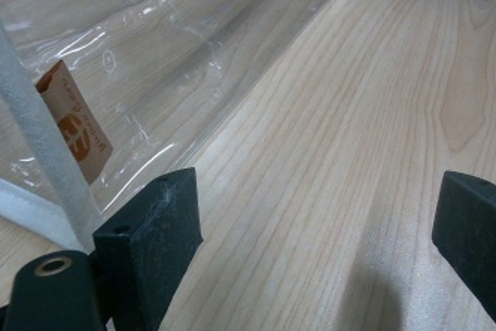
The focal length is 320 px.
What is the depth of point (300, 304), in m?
0.106
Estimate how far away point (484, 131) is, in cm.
16.1
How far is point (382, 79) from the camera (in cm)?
17.8
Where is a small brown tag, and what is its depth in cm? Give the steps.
Pixel: (88, 145)
Endpoints: (49, 71), (102, 168)
Apparent span = √((102 − 49)² + (168 − 71)²) = 111 px
Real span ≈ 3.0 cm
Depth = focal length × real span / apparent span = 320 × 3.0 / 111 = 8.6 cm
